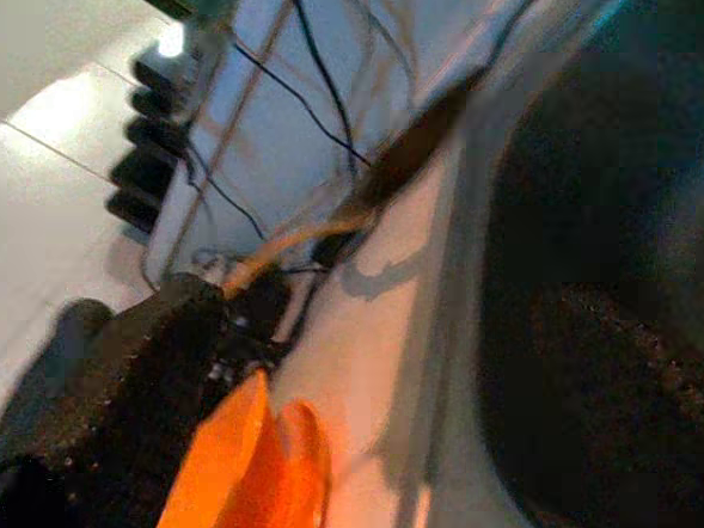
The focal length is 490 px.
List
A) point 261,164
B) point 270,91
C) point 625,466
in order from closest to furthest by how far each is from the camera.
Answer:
point 625,466
point 270,91
point 261,164

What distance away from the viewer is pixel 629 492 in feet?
0.243

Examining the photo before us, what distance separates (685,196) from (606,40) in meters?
0.135

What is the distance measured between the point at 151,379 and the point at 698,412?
0.246 ft

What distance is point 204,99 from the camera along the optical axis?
0.537m

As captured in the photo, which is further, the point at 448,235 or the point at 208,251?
the point at 208,251

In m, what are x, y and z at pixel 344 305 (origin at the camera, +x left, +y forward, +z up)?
(0.008, 0.496, -0.042)

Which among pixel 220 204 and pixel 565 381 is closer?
pixel 565 381

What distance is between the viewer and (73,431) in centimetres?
5.7

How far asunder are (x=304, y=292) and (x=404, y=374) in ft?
1.378

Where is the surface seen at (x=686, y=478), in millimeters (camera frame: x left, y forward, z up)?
(-44, 65, -28)

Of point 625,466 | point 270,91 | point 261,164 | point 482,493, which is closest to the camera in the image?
point 625,466

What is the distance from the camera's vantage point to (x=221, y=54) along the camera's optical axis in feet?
1.624

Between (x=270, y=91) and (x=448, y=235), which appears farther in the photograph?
(x=270, y=91)

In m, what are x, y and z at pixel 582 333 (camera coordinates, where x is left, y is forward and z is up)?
(-0.042, 0.088, -0.013)

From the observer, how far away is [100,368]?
67mm

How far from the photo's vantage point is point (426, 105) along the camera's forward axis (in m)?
0.497

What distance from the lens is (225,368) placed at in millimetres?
642

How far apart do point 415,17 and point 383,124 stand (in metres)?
0.119

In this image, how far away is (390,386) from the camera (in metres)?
0.308

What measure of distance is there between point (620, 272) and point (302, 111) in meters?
0.354

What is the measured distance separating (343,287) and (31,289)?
58.4cm

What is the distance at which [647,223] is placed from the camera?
14.62 inches
